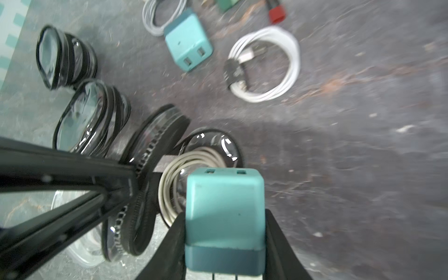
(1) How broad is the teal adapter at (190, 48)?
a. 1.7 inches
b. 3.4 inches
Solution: a.
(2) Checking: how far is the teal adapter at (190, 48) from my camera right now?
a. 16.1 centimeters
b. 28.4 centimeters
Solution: a.
